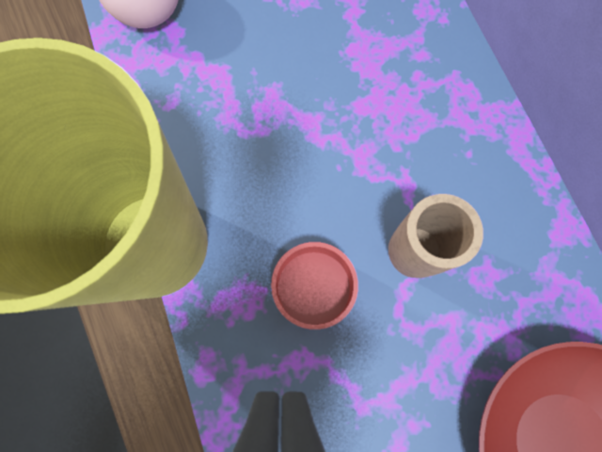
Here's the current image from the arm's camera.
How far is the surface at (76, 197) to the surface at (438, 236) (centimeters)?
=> Approximately 16.6 centimeters
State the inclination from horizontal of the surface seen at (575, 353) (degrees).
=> Approximately 52°
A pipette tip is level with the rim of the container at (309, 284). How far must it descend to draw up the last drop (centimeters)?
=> Approximately 1.6 centimeters
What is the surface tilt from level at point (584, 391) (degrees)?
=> Approximately 29°
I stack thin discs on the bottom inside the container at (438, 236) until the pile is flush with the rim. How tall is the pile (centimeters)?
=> Approximately 4.6 centimeters
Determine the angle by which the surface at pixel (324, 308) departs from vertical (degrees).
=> Approximately 90°
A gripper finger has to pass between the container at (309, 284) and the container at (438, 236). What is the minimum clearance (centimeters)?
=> Approximately 2.1 centimeters
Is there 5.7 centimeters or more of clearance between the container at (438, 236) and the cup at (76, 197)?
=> Yep
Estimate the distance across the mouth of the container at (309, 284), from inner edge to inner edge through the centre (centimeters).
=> Approximately 3.5 centimeters
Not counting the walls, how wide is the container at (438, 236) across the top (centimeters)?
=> Approximately 2.3 centimeters
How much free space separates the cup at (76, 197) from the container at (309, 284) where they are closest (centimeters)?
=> Approximately 3.5 centimeters
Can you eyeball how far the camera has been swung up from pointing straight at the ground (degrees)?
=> Approximately 13°
